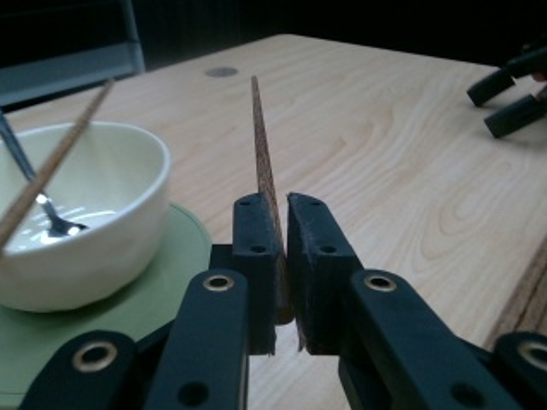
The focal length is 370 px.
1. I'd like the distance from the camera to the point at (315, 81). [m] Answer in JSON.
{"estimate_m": 0.501}
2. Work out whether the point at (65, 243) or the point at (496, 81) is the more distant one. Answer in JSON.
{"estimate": "point at (496, 81)"}
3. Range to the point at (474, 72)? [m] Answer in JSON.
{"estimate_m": 0.535}
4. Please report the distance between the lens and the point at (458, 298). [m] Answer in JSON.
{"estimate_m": 0.211}
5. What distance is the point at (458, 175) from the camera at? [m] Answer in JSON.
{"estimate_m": 0.313}
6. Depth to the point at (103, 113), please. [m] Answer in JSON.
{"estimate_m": 0.412}
